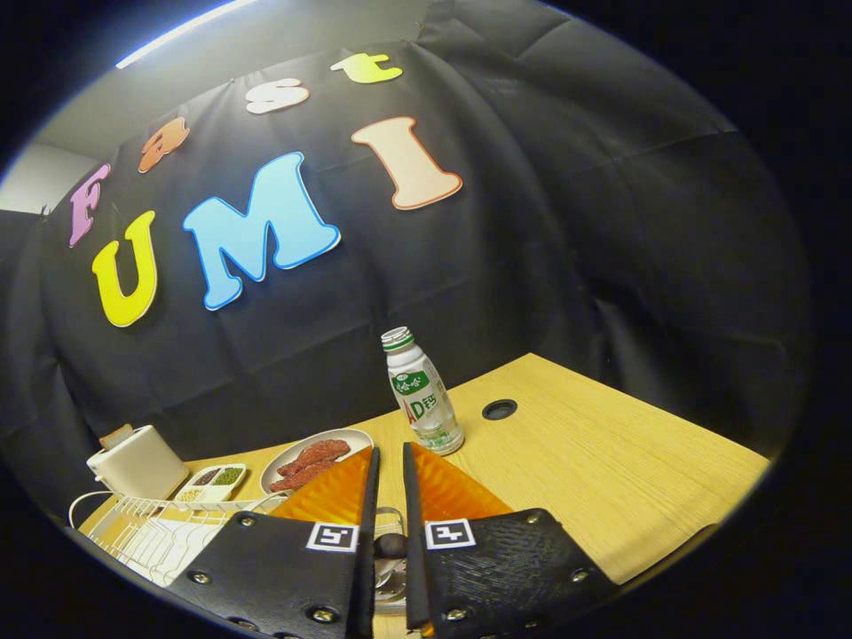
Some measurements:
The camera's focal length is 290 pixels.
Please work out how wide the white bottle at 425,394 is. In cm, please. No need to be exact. 6 centimeters.
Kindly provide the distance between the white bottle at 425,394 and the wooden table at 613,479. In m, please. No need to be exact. 0.24 meters.
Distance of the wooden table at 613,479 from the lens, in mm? 177 millimeters.
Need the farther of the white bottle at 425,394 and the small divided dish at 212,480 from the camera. The small divided dish.
